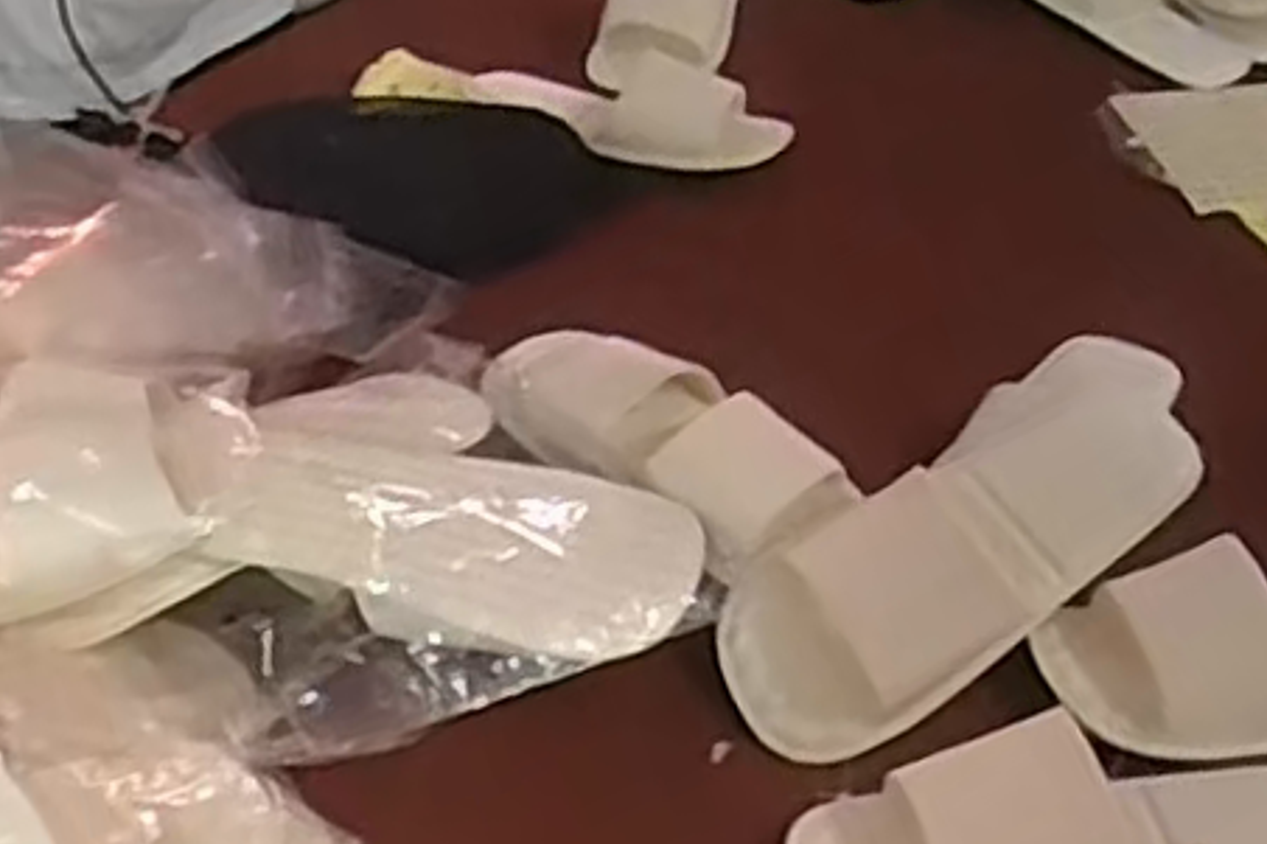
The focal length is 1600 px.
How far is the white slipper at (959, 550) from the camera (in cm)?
82.6
